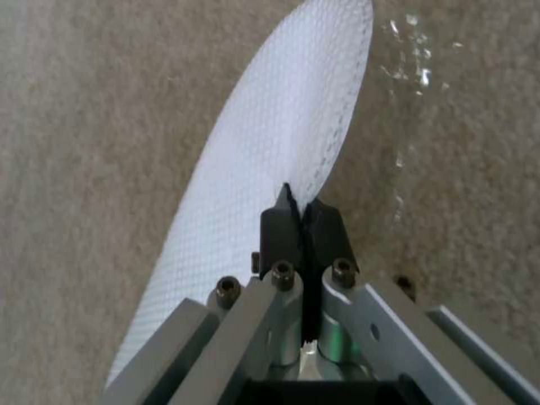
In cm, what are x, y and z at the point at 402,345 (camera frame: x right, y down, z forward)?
(3.3, 2.6, 6.7)

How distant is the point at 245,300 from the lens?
0.078m

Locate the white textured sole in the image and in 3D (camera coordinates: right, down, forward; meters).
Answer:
(280,129), at (0.006, -0.030, 0.150)

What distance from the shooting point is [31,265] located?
295 mm

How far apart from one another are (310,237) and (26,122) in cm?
39.3

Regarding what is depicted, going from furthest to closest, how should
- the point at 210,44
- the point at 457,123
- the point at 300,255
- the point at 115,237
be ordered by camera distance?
1. the point at 115,237
2. the point at 210,44
3. the point at 457,123
4. the point at 300,255

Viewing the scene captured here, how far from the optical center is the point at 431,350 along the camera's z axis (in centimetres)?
6.1

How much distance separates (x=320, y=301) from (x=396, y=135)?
0.077m

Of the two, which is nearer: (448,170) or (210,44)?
(448,170)

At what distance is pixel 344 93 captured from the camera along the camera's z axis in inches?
4.61

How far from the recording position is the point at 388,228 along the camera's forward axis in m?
0.131

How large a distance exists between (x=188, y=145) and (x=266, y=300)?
0.143m

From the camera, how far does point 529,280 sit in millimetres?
105

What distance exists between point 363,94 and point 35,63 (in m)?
0.396

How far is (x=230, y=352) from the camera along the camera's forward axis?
0.064 m

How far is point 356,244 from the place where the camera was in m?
0.138

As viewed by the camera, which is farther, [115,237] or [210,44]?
[115,237]

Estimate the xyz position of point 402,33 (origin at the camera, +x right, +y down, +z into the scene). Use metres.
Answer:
(0.065, -0.063, 0.134)
